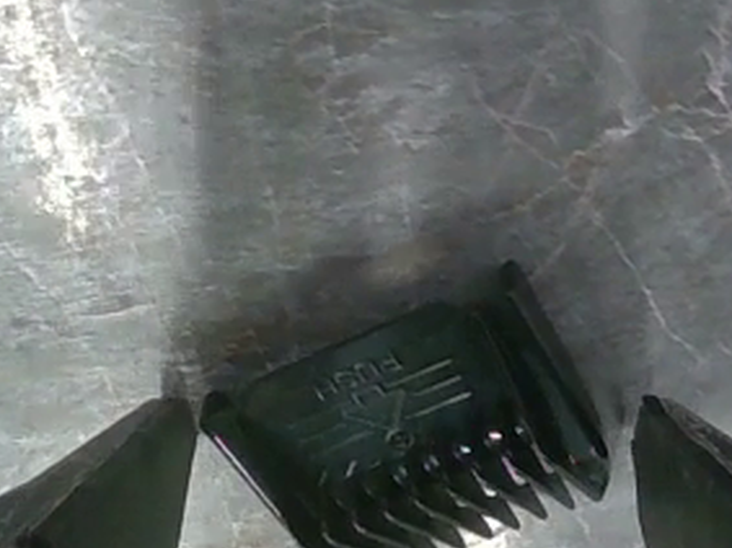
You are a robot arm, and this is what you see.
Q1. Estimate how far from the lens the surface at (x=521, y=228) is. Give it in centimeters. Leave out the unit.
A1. 14

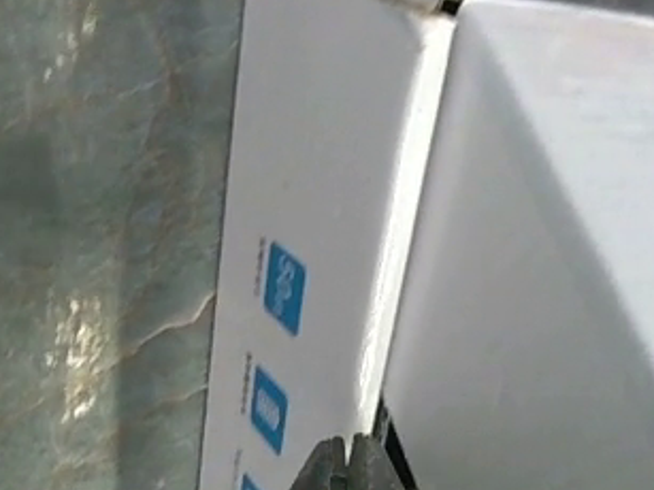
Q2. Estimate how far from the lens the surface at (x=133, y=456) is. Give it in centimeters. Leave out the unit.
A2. 20

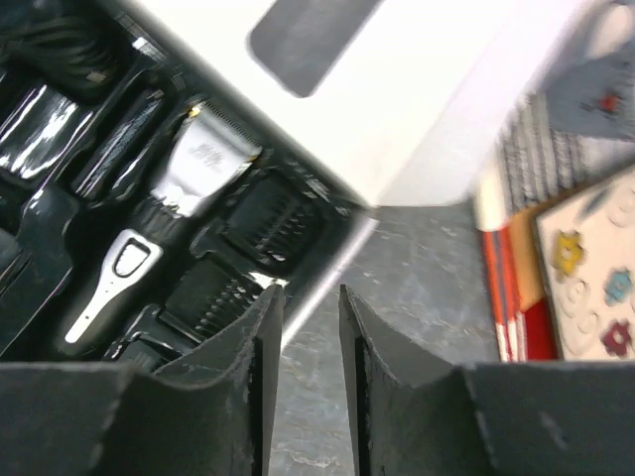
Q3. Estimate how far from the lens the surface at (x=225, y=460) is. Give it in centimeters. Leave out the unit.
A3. 6

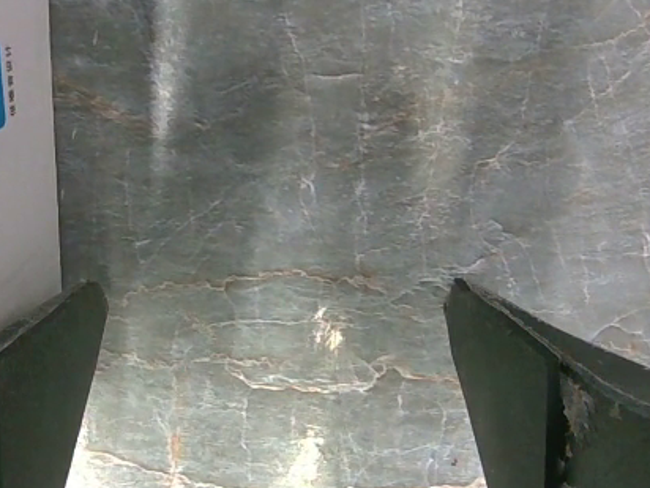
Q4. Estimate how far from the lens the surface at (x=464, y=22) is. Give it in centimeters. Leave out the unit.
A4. 13

